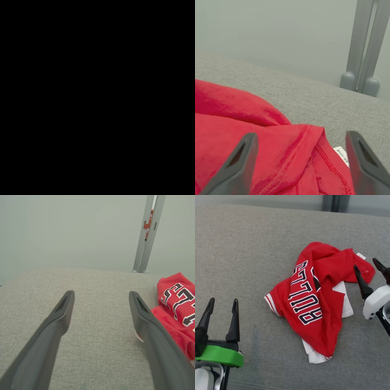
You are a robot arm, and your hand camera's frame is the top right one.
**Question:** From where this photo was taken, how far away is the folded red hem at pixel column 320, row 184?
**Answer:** 6.6 inches.

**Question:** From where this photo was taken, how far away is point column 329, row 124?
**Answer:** 9.7 inches.

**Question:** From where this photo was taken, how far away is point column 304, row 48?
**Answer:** 25.7 inches.

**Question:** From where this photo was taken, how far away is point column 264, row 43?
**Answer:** 27.8 inches.

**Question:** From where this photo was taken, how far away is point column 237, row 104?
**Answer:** 7.7 inches.

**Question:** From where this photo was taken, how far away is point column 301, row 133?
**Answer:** 7.8 inches.

